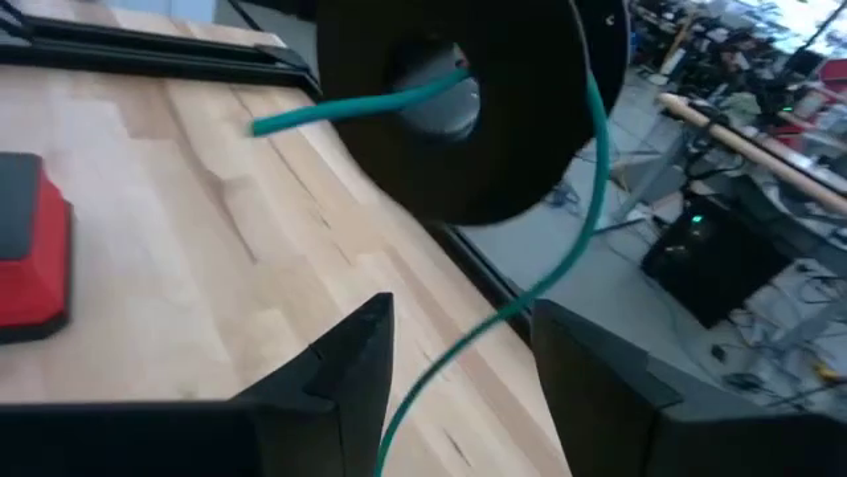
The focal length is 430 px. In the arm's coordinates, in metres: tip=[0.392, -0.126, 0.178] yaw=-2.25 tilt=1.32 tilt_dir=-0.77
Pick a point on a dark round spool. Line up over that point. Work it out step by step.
Dark round spool: at (469, 180)
Spot straight below the gripper: (467, 313)
Gap right in the picture ~ -0.011 m
Gap up in the picture ~ 0.012 m
Picture right, in the arm's axes = (cos(yaw), sin(yaw)) = (cos(-2.25), sin(-2.25)) = (-0.628, -0.778)
Picture up, in the arm's axes = (-sin(yaw), cos(yaw)) = (0.778, -0.628)
Move = gap right * picture right + gap up * picture up = -0.011 * (-0.628, -0.778) + 0.012 * (0.778, -0.628) = (0.016, 0.001) m
Goal = tip + move = (0.392, -0.126) + (0.016, 0.001) = (0.408, -0.125) m
Distance to move = sqrt(0.016**2 + 0.001**2) = 0.016 m
Lined up before moving (within 0.02 m)? 0.016 < 0.02, so yes
